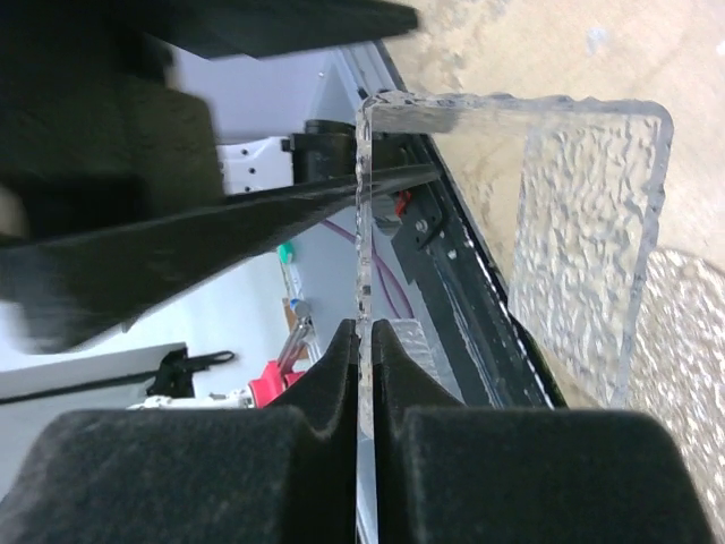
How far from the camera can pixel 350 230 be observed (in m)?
0.690

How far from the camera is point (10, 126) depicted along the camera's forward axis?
8.9 cm

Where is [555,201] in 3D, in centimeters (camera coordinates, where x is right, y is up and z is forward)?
(6.7, 2.8, 16.0)

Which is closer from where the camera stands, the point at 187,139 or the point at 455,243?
the point at 187,139

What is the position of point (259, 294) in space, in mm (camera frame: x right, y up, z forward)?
(-650, -95, 2633)

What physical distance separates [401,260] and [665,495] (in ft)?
1.745

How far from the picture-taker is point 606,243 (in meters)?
0.137

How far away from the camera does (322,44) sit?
144 mm

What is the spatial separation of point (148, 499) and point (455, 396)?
48.5 centimetres

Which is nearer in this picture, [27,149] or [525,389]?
[27,149]

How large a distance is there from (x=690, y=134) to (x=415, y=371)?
0.259 metres

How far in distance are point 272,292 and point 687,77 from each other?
8.339ft

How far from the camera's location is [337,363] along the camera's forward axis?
3.94 inches

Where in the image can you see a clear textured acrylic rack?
(589, 227)

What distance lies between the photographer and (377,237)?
61.0cm

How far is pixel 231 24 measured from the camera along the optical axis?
11.9cm

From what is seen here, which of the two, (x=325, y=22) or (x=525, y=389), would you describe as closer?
(x=325, y=22)

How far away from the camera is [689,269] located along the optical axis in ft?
0.866
